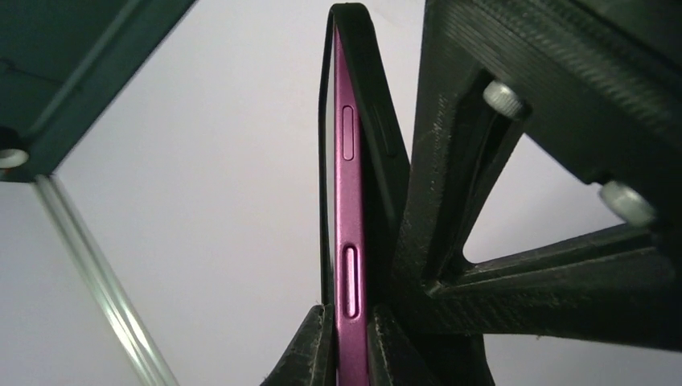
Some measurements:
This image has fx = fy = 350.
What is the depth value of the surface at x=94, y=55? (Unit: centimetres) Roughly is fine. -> 202
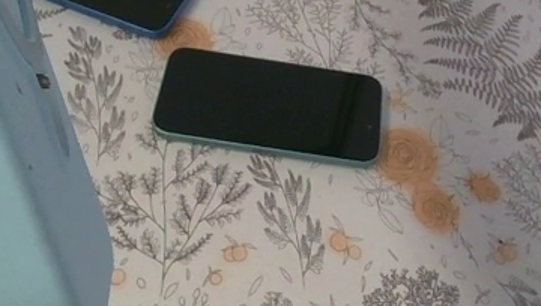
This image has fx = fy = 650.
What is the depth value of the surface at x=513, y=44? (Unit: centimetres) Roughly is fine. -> 48
